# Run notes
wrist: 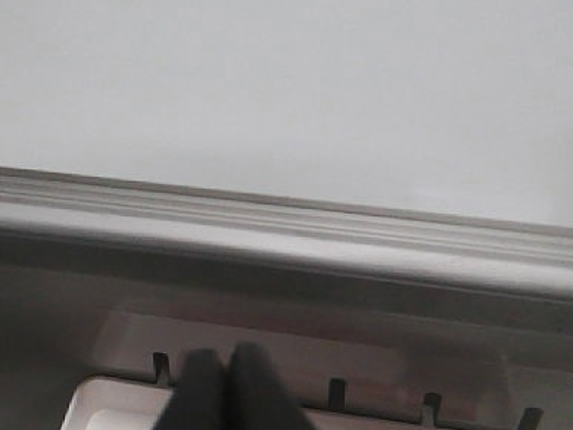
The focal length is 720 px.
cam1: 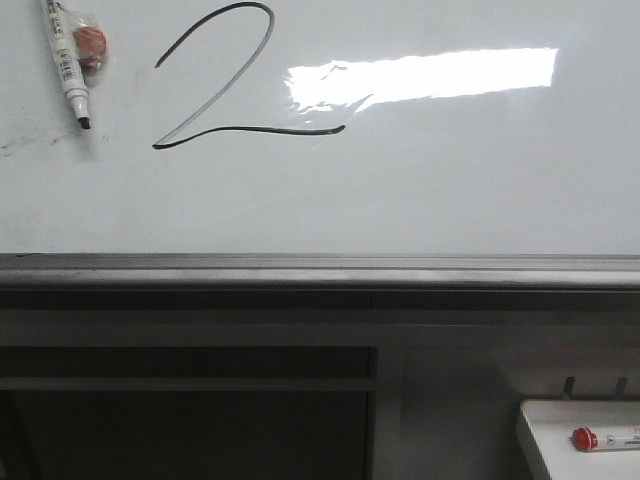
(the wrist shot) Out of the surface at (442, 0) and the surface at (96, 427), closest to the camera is the surface at (442, 0).
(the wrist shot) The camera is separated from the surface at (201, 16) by 23.4 centimeters.
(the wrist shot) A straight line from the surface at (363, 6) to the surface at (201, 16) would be 5.2 centimeters long.
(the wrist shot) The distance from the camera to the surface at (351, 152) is 23.3 centimeters.
